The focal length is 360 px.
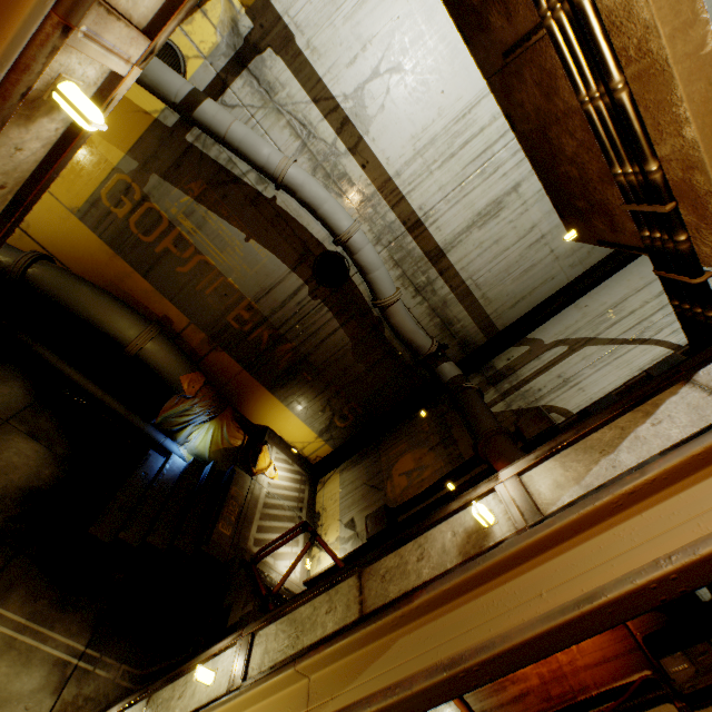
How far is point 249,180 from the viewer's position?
7.20 metres

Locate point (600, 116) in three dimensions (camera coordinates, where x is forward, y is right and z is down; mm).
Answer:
(2498, 1714, -1682)

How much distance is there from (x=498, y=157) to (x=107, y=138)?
766cm

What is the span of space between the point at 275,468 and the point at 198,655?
192 inches

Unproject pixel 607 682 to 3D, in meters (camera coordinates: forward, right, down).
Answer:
(3.55, 2.51, 3.26)

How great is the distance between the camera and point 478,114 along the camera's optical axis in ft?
22.6

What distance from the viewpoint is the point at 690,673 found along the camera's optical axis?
301cm

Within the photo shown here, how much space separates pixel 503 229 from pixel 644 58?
6.08 meters

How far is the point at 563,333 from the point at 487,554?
658 centimetres

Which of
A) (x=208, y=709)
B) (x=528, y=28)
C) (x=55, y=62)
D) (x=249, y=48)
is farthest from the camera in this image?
(x=249, y=48)

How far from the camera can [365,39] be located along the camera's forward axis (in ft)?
20.9

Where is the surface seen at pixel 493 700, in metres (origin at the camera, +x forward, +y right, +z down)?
(4.04, 1.56, 3.90)

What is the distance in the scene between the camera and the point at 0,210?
1.89 meters

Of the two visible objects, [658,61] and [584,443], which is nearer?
[658,61]

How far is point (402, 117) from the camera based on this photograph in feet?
22.5

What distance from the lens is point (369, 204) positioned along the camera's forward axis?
7473 millimetres

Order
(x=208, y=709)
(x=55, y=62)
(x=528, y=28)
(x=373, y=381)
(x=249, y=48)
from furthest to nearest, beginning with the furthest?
(x=373, y=381) → (x=249, y=48) → (x=208, y=709) → (x=528, y=28) → (x=55, y=62)

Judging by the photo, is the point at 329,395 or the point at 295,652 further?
the point at 329,395

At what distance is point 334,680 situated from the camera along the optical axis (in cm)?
258

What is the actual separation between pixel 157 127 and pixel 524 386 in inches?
344

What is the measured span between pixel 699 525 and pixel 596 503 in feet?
1.46

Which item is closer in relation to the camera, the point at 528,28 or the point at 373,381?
the point at 528,28

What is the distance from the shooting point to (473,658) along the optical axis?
1.96 meters
